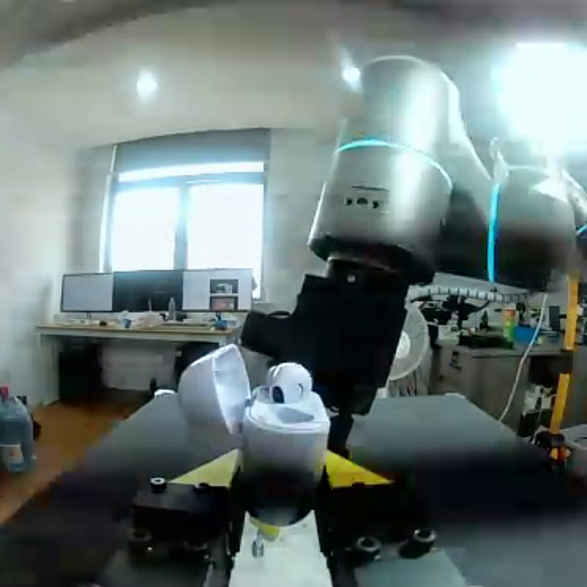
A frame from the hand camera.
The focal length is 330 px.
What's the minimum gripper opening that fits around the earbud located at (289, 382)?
1.5cm
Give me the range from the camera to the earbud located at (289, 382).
10.4cm
